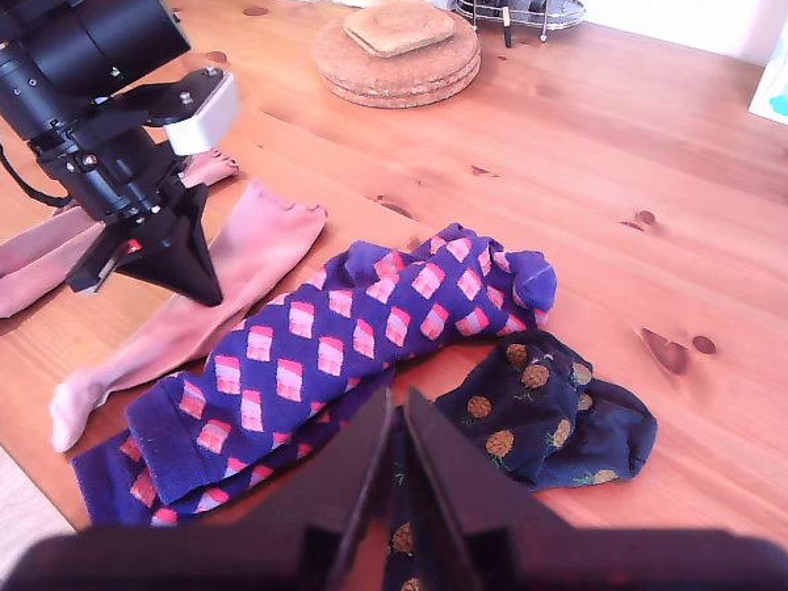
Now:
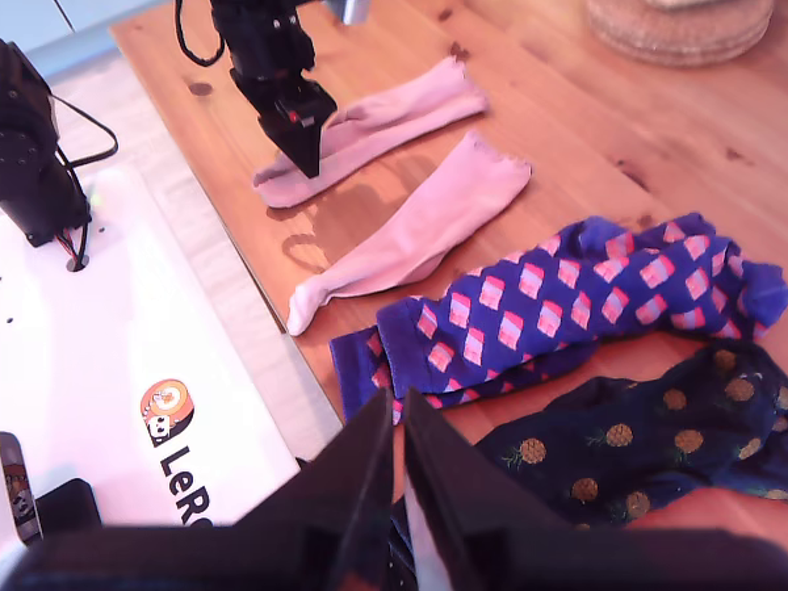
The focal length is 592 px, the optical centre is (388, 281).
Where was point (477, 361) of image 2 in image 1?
[258, 427]
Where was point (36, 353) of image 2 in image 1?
out of view
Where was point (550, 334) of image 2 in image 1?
[336, 372]
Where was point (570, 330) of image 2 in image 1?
[356, 362]
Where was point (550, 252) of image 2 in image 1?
[318, 286]
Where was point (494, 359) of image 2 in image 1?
[277, 418]
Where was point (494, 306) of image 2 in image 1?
[265, 358]
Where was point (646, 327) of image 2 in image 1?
[435, 342]
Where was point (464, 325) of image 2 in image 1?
[236, 390]
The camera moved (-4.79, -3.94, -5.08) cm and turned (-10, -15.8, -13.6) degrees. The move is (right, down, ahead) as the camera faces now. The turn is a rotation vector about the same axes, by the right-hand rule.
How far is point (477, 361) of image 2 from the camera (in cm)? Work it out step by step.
In image 1: (258, 427)
Lens distortion: small
With the camera's turn undone = (258, 427) rotated by (10, 15.8, 13.6) degrees = (406, 305)
Shift in x = 406 − 477 = -71 px
Pixels from centre = 406 − 388 = 18 px
Depth = (focal length × move right − pixels from centre × move ahead) ÷ shift = (592 × (-4.79) − 18 × (-5.08)) ÷ (-71) = (-2835.68 − (-91.44)) ÷ (-71) = -2744.24 ÷ (-71) = 38.7 cm
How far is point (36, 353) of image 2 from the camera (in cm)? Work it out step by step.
In image 1: out of view, so can't triangulate
Depth by eye ≈ 45.9 cm
